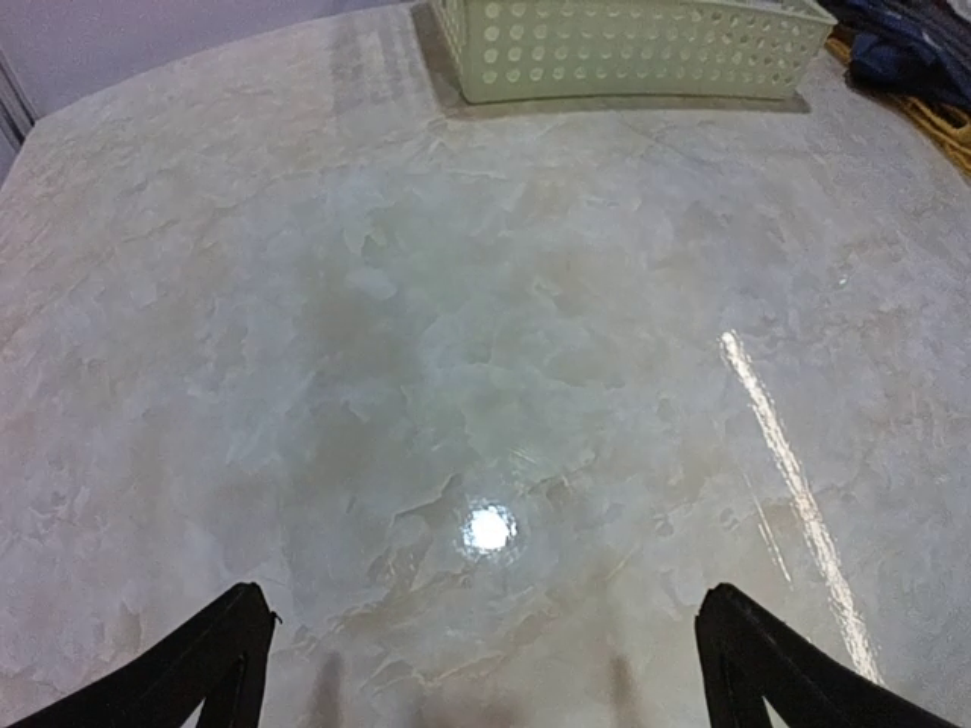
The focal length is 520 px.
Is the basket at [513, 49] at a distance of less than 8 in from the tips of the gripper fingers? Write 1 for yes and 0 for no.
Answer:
0
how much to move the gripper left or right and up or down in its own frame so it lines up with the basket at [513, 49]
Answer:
0.7 in right; 5.5 in up
